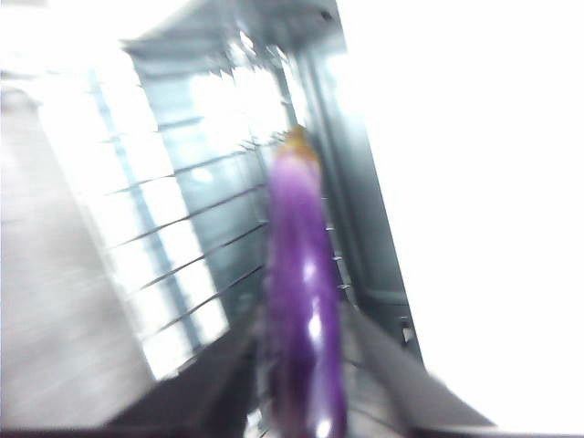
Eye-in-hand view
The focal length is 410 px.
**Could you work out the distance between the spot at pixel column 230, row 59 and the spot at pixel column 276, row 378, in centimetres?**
24.8 cm

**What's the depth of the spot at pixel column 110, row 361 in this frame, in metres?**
0.256 m

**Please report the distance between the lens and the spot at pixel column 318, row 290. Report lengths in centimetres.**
11.2 cm

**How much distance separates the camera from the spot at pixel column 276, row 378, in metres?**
0.107 m

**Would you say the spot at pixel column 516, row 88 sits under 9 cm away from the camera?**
no

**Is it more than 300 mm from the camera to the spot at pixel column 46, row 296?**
no

